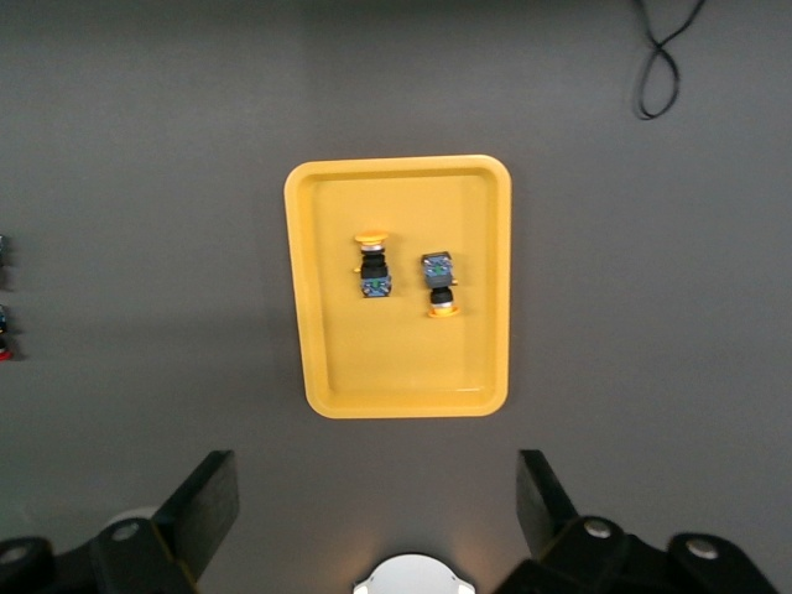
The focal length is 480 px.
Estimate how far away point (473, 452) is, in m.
0.684
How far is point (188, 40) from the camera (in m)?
0.556
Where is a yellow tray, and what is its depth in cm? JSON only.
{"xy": [380, 359], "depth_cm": 65.2}
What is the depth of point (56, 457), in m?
0.723
